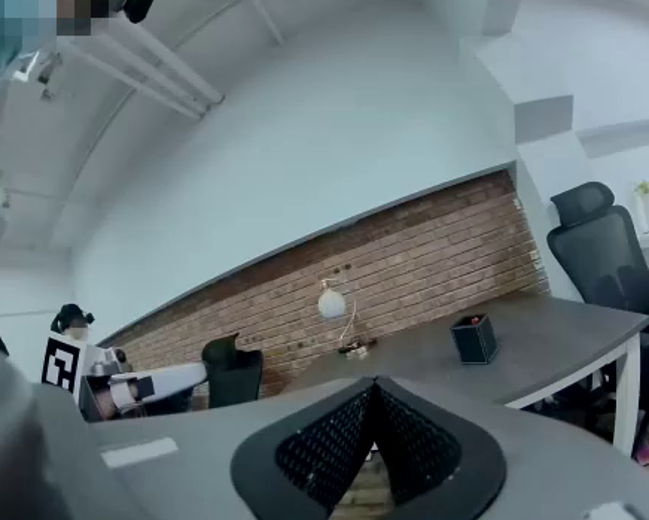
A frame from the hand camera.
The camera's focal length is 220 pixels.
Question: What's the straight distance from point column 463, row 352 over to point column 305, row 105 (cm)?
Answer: 154.2 centimeters

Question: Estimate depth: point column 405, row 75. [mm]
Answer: 1061 millimeters

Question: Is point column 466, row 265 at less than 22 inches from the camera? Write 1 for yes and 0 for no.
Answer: 0

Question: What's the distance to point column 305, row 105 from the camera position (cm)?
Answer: 128.4 centimeters

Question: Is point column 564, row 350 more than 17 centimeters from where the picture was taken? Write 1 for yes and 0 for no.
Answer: 1

